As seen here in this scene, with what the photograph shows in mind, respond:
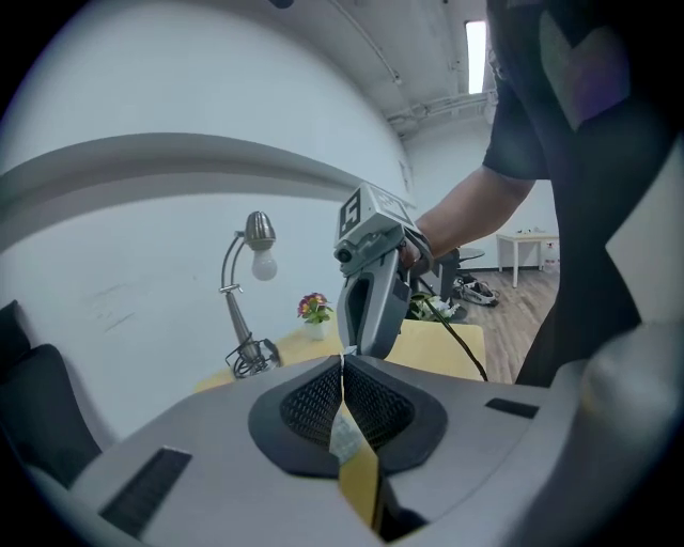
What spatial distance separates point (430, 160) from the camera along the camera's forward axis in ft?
8.967

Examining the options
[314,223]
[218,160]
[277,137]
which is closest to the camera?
[218,160]

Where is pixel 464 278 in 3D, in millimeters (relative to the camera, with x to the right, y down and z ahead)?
(2013, 58, 2288)

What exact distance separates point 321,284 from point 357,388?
0.914 m

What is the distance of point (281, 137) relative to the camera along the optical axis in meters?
0.584

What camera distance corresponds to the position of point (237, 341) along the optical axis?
568mm

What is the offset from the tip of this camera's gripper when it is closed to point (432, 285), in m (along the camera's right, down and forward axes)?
(0.110, -0.039, 0.085)

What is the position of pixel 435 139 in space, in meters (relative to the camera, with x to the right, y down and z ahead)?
(1.953, -2.841, 2.500)

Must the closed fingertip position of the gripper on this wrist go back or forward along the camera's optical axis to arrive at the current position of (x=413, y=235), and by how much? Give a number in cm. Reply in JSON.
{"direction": "forward", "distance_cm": 5.0}

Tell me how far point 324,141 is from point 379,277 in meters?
1.082

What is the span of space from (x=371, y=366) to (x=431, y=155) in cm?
409.6

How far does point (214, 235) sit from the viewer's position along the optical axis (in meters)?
0.518

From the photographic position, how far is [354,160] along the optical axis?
3.649 ft

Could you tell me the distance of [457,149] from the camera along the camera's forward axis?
2319mm

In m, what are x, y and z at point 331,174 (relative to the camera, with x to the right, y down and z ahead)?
(-0.070, -0.681, 0.990)

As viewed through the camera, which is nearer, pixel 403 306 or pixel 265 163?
pixel 403 306

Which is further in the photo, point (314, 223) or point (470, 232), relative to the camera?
point (314, 223)

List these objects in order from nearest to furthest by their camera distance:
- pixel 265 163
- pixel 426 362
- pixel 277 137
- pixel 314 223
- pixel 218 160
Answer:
pixel 426 362 < pixel 218 160 < pixel 277 137 < pixel 265 163 < pixel 314 223

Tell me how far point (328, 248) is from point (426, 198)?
10.254 ft

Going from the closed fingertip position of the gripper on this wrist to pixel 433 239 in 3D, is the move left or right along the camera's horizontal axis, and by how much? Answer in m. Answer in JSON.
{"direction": "right", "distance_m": 0.129}

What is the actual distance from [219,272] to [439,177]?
3.881 m

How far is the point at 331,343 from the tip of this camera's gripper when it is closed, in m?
0.411

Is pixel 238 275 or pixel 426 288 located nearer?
pixel 426 288

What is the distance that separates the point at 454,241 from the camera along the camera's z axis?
215mm

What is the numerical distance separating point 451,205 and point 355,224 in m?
0.156

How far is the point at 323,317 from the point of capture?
489 mm

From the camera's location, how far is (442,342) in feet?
1.204
